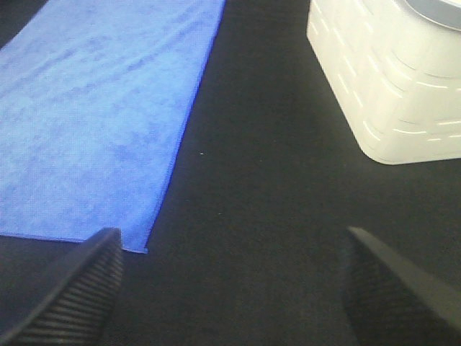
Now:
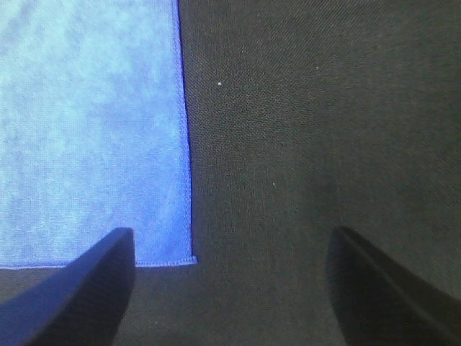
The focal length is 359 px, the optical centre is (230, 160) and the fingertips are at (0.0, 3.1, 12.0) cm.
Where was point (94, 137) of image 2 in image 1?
[103, 161]
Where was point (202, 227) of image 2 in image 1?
[159, 231]
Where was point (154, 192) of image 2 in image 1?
[132, 202]
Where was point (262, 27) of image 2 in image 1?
[240, 136]
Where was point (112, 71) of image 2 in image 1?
[133, 130]
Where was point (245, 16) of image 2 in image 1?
[231, 129]
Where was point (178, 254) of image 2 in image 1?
[136, 243]
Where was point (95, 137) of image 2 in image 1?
[103, 161]
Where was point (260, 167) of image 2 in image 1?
[213, 202]
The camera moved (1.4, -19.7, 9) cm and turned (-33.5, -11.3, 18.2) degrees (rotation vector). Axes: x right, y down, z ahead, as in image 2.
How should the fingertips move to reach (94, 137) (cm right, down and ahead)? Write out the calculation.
Same point in image 1: (103, 161)
Lens distortion: small
Corrected for the turn = (103, 161) rotated by (33.5, 11.3, -18.2) degrees = (137, -30)
Disparity in y = -30 - 137 = -167 px
Pixels from centre = -30 - 160 = -190 px
Depth = (focal length * move down - pixels from centre * move ahead) / disparity = (359 * (-19.7) - (-190) * 9) / (-167) = (-7072.3 - (-1710)) / (-167) = -5362.3 / (-167) = 32.1 cm
Right of the camera = (x - centre x) * depth / focal length = (94 - 230) * 32.1 / 359 = -12.2 cm
Down from the camera = (y - centre y) * depth / focal length = (137 - 160) * 32.1 / 359 = -2.1 cm
Offset = (right, down, depth) - fingertips = (-12.2, -2.1, 32.1) - (0.0, 3.1, 12.0) = (-12.2, -5.2, 20.1) cm
Between the fingers? no
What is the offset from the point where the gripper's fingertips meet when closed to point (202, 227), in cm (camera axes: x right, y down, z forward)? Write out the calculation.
Same point in image 1: (159, 231)
Lens distortion: small
Corrected for the turn = (159, 231) rotated by (33.5, 11.3, -18.2) degrees = (221, 25)
Disparity in y = 25 - 227 = -202 px
Pixels from centre = 25 - 160 = -135 px
Depth = (focal length * move down - pixels from centre * move ahead) / disparity = (359 * (-19.7) - (-135) * 9) / (-202) = (-7072.3 - (-1215)) / (-202) = -5857.3 / (-202) = 29.0 cm
Right of the camera = (x - centre x) * depth / focal length = (202 - 230) * 29.0 / 359 = -2.3 cm
Down from the camera = (y - centre y) * depth / focal length = (227 - 160) * 29.0 / 359 = 5.4 cm
Offset = (right, down, depth) - fingertips = (-2.3, 5.4, 29.0) - (0.0, 3.1, 12.0) = (-2.3, 2.3, 17.0) cm
Between the fingers? no
